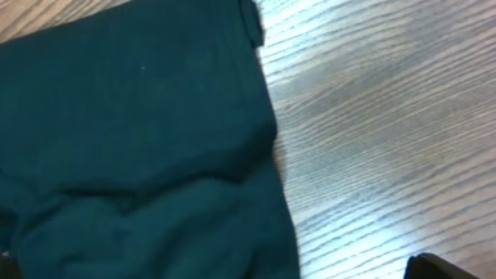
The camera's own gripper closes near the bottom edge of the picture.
1. Fingertips: closer than 0.2 meters to the smeared black cloth garment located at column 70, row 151? Reply YES or NO.
NO
